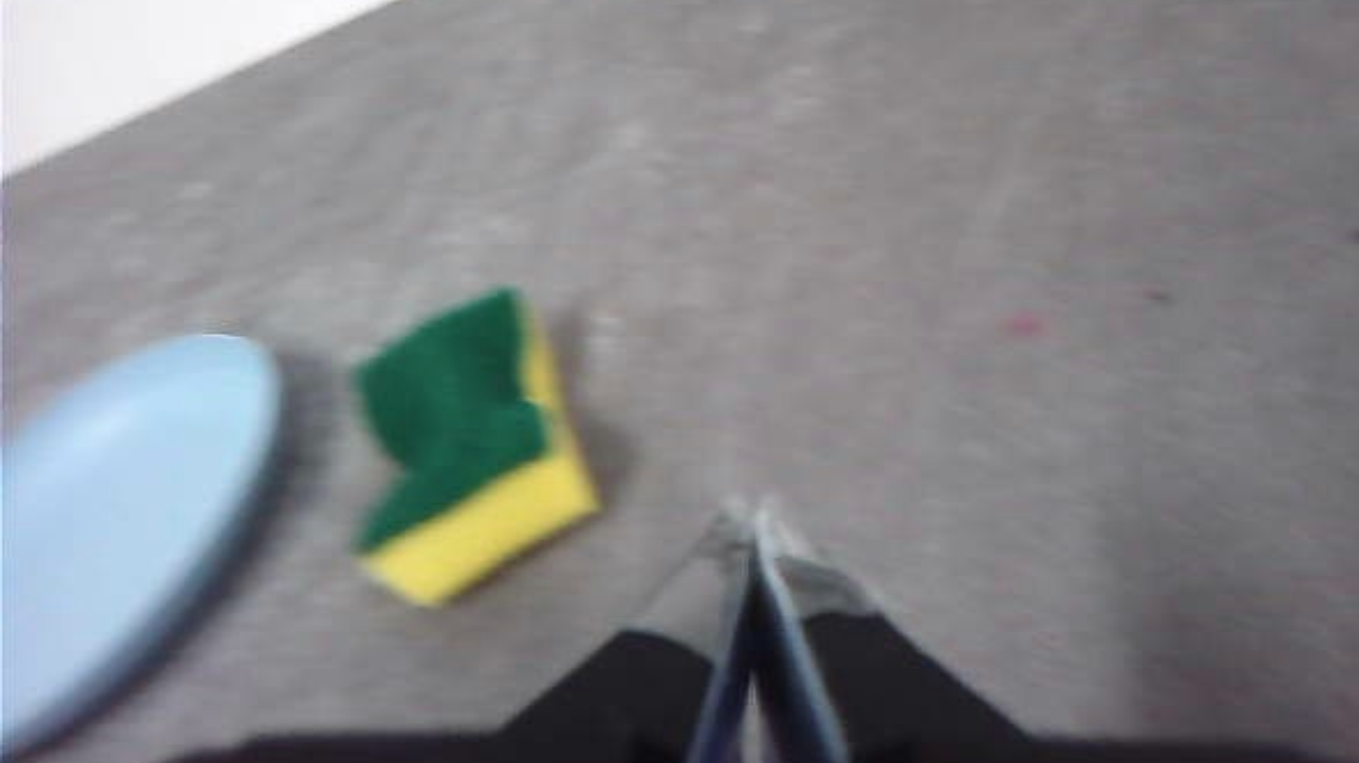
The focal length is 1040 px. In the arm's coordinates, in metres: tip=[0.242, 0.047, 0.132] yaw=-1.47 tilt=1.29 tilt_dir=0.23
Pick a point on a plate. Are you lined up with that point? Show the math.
Plate: at (134, 476)
Going straight down, the gripper lands: below the picture
Offset right in the picture ≈ -0.331 m
Offset up in the picture ≈ 0.220 m
Picture right, in the arm's axes = (cos(yaw), sin(yaw)) = (cos(-1.47), sin(-1.47)) = (0.101, -0.995)
Picture up, in the arm's axes = (-sin(yaw), cos(yaw)) = (0.995, 0.101)
Move = offset right · picture right + offset up · picture up = -0.331 · (0.101, -0.995) + 0.220 · (0.995, 0.101) = (0.185, 0.352) m
Target = tip + move = (0.242, 0.047) + (0.185, 0.352) = (0.427, 0.399) m
Distance to move = √(0.185² + 0.352²) = 0.398 m
Lined up (within 0.02 m)? 0.398 ≥ 0.02, so no
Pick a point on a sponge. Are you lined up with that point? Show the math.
Sponge: at (464, 404)
Going straight down, the gripper lands: below the picture
Offset right in the picture ≈ -0.135 m
Offset up in the picture ≈ 0.159 m
Picture right, in the arm's axes = (cos(yaw), sin(yaw)) = (cos(-1.47), sin(-1.47)) = (0.101, -0.995)
Picture up, in the arm's axes = (-sin(yaw), cos(yaw)) = (0.995, 0.101)
Move = offset right · picture right + offset up · picture up = -0.135 · (0.101, -0.995) + 0.159 · (0.995, 0.101) = (0.145, 0.150) m
Target = tip + move = (0.242, 0.047) + (0.145, 0.150) = (0.387, 0.197) m
Distance to move = √(0.145² + 0.150²) = 0.209 m
Lined up (within 0.02 m)? 0.209 ≥ 0.02, so no
